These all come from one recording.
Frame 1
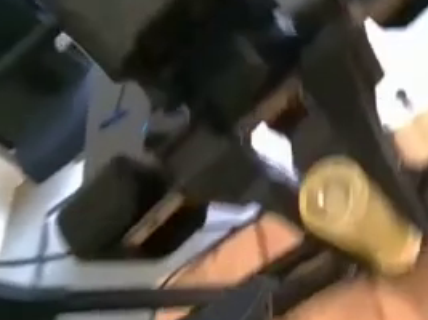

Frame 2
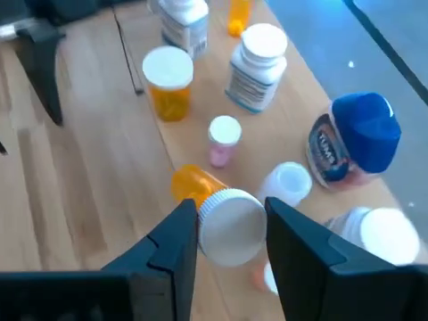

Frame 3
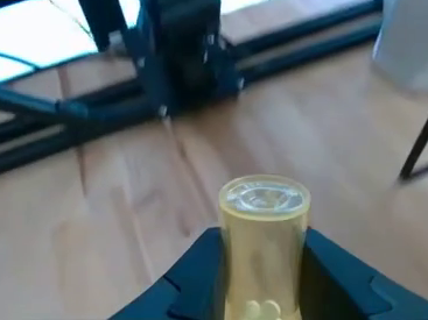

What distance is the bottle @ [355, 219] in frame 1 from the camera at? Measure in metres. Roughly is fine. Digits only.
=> 0.2
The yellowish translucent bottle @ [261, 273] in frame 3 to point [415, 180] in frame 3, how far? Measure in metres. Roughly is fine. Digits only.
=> 0.4
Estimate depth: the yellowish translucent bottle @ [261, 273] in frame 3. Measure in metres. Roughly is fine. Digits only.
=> 0.1
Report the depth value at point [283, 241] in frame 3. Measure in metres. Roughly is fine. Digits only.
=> 0.1
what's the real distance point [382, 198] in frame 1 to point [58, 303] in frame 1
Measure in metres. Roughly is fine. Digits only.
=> 0.4
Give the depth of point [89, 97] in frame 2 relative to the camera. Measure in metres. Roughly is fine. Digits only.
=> 0.5
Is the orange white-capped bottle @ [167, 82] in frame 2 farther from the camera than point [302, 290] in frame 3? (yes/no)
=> Yes.
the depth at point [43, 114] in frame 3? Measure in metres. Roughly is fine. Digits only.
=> 0.4
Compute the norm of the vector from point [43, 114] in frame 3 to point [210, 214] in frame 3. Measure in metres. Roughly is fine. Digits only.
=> 0.2
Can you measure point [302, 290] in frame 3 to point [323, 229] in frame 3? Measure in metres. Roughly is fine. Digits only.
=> 0.3
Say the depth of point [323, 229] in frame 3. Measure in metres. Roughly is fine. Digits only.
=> 0.4
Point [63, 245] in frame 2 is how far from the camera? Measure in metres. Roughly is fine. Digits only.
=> 0.4
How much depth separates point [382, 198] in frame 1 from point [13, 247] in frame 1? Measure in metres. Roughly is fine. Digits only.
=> 3.2
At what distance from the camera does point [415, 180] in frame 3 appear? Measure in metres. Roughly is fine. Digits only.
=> 0.4
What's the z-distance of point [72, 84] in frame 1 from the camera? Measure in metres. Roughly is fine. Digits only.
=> 2.6
